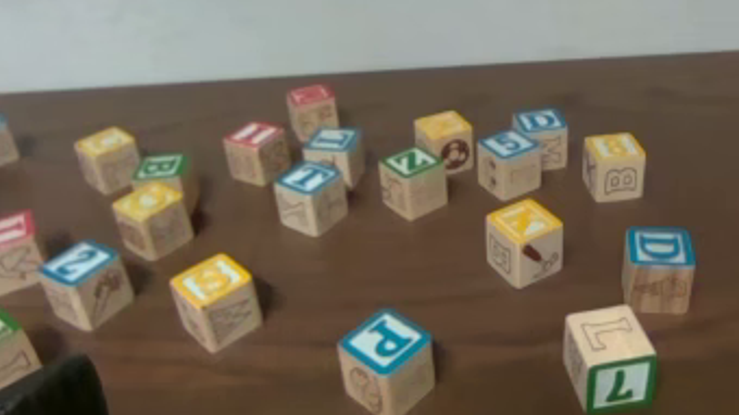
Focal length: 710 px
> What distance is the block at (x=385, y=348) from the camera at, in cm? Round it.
30 cm
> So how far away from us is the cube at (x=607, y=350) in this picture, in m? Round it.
0.29 m
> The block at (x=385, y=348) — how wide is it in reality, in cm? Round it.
4 cm
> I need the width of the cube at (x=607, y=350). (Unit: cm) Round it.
4 cm
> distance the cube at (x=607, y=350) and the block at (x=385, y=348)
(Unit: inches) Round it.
4 in
